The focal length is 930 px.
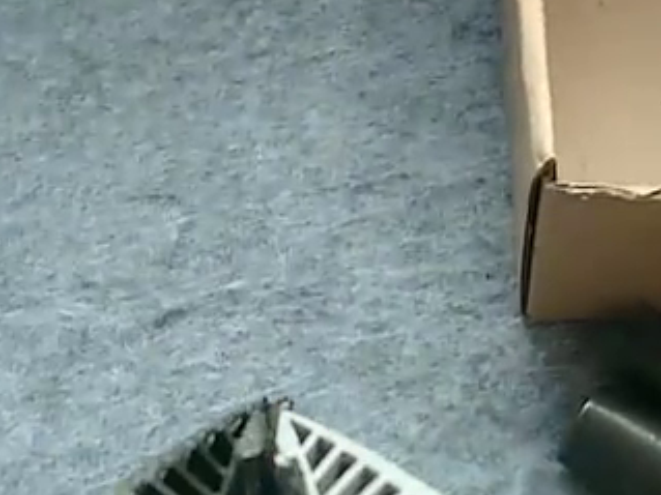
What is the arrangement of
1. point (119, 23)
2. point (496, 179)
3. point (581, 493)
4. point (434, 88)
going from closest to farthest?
1. point (581, 493)
2. point (496, 179)
3. point (434, 88)
4. point (119, 23)

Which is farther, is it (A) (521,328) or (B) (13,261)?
(B) (13,261)

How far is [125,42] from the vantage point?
0.278 meters

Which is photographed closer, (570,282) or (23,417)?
(570,282)

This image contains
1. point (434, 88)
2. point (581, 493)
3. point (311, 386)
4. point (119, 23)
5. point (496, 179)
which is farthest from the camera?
point (119, 23)

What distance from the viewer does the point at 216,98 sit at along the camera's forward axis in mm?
260

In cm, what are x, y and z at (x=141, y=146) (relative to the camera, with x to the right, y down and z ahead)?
(-5.1, -2.7, 25.3)

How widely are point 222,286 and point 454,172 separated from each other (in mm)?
64

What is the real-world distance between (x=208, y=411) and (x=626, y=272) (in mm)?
93

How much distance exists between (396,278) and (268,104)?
0.224 ft

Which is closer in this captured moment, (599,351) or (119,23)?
(599,351)

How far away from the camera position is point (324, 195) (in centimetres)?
23.5

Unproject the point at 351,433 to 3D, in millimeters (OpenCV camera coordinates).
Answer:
(4, 39, 196)

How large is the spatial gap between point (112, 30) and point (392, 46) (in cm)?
8.5

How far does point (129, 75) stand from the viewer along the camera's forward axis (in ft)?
0.886

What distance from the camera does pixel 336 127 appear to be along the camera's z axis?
248mm

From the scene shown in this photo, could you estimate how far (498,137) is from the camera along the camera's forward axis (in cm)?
23.8

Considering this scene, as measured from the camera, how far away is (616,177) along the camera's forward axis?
223mm

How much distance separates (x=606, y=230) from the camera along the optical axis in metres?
0.170

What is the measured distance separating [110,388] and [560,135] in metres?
0.124

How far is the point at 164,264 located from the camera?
22.9 cm

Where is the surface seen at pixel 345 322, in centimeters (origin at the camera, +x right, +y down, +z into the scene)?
(0.3, 1.7, 21.2)
